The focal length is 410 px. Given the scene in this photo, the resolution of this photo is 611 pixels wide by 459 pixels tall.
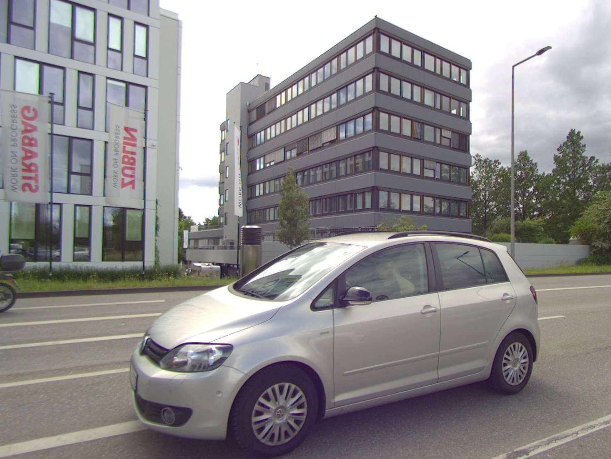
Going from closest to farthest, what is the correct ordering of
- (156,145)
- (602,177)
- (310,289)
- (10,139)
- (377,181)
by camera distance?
(310,289), (10,139), (156,145), (377,181), (602,177)

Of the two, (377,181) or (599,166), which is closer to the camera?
(377,181)

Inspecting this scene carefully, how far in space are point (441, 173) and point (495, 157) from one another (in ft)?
105

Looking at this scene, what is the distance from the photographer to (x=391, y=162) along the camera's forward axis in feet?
130

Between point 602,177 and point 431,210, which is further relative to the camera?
point 602,177

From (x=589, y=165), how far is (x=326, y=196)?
35386mm

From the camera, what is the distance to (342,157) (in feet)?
132

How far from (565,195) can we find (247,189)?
47.2 m

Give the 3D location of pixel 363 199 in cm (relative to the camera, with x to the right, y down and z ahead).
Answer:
(528, -255, 3637)

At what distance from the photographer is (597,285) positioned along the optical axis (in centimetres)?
1400

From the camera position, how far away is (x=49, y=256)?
330 inches

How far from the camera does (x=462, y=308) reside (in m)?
3.69

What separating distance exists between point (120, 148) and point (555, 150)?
57.3 metres

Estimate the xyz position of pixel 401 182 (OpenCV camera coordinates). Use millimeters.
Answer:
(8746, -4128, 36827)

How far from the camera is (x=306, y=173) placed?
44446mm

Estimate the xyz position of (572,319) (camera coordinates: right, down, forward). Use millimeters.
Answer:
(5245, 1695, 7630)

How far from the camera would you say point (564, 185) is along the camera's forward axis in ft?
175

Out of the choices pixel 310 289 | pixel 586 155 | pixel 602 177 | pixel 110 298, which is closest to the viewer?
pixel 310 289

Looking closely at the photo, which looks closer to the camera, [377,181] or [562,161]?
[377,181]

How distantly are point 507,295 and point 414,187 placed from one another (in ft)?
115

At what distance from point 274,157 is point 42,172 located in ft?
116

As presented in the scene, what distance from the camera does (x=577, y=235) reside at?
30.3 meters

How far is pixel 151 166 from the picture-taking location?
25.2 m
